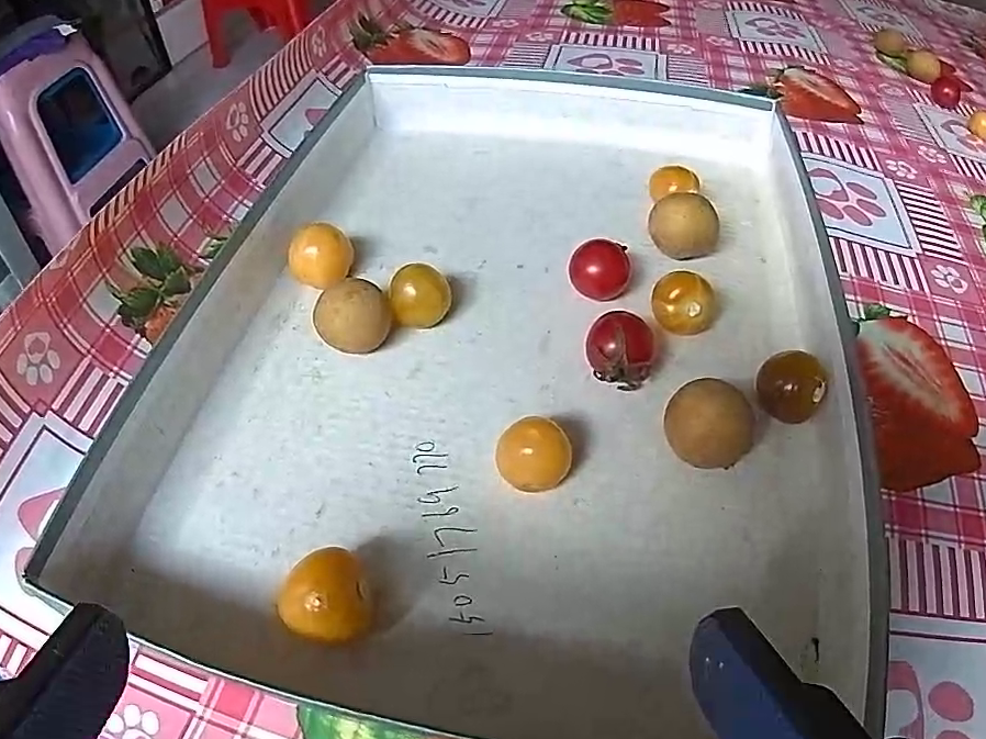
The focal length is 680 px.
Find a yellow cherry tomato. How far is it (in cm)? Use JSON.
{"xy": [536, 454], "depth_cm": 17.9}
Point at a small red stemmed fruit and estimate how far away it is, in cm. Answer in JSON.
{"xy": [620, 345], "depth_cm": 19.5}
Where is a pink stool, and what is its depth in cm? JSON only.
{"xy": [47, 97], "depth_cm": 112.5}
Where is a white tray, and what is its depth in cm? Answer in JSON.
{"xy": [248, 449], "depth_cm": 21.3}
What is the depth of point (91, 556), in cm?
18.1
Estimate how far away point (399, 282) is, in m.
0.224
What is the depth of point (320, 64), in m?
0.346
